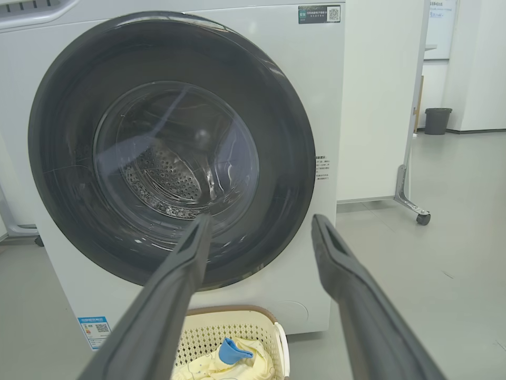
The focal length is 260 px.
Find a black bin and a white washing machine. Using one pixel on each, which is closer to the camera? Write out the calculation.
Black bin: pixel (437, 114), depth ≈ 299.1 cm
White washing machine: pixel (166, 99), depth ≈ 43.2 cm
Comparison: 43.2 < 299.1
Answer: white washing machine
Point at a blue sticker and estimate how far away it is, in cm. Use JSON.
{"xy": [95, 326], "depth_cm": 56.0}
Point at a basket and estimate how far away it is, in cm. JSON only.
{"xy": [212, 323], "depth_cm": 56.1}
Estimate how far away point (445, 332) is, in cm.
61.4
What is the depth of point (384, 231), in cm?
107.1
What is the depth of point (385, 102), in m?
1.089
